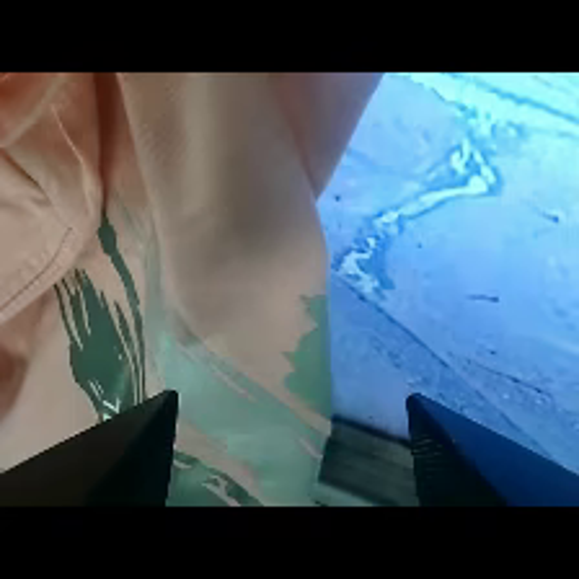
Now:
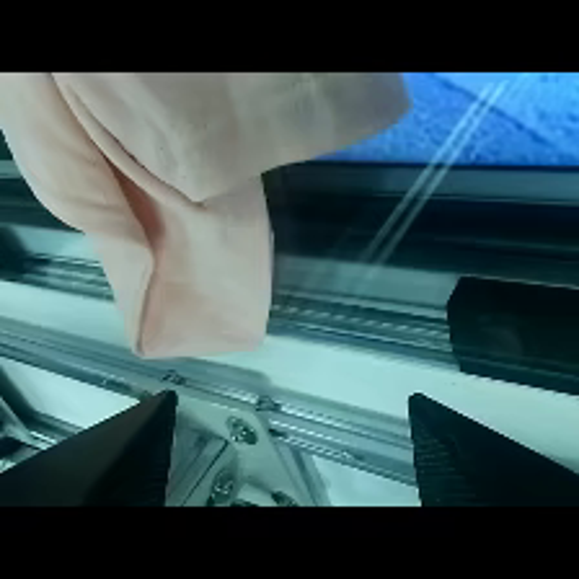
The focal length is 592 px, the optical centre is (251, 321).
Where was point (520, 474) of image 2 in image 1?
on the gripper
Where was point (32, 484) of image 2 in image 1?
on the gripper
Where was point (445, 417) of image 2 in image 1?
on the gripper
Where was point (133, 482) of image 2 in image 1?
on the gripper
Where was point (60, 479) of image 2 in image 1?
on the gripper
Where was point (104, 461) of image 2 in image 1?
on the gripper
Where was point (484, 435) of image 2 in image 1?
on the gripper
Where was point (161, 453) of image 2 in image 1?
on the gripper
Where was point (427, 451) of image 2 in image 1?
on the gripper
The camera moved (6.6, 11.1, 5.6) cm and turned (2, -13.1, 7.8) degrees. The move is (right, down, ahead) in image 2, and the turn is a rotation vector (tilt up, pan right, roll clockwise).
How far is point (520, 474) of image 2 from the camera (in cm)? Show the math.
Same point in image 1: it moves with the camera, so can't triangulate
Depth by eye ≈ 11.0 cm
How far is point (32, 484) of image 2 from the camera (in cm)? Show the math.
Same point in image 1: it moves with the camera, so can't triangulate
Depth by eye ≈ 10.5 cm
